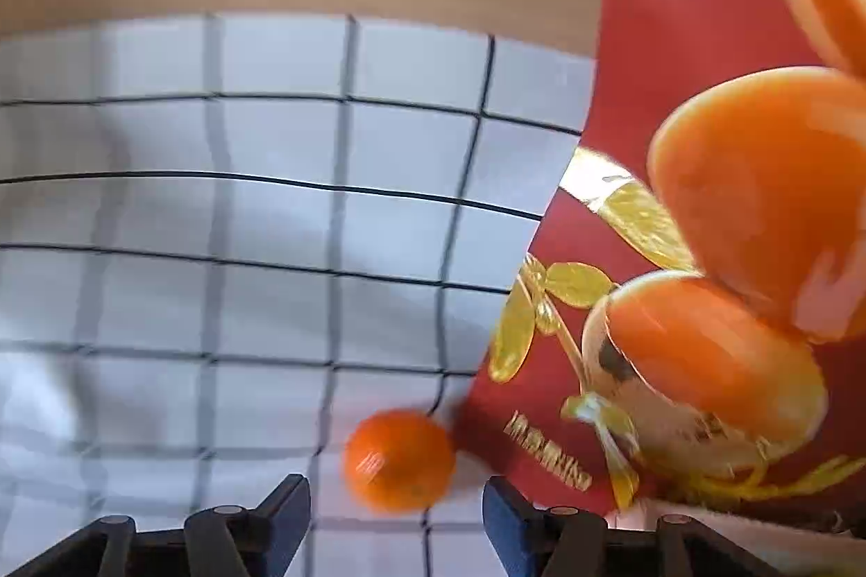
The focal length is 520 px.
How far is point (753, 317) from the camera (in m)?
0.114
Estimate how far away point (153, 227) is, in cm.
17.7
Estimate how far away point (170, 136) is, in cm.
17.2
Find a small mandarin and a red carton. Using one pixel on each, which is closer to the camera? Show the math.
Small mandarin: pixel (400, 460), depth ≈ 18.0 cm
Red carton: pixel (701, 312), depth ≈ 12.3 cm
Comparison: 12.3 < 18.0
Closer to the camera: red carton
